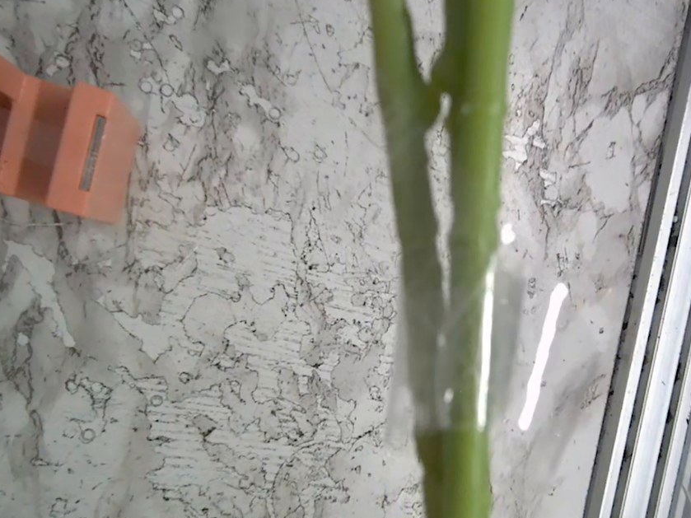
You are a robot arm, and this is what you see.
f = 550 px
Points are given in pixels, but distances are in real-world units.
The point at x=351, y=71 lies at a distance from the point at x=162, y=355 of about 157 millimetres.
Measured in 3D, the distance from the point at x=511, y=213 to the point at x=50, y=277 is 225 millimetres.
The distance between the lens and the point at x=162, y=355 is 273 millimetres.
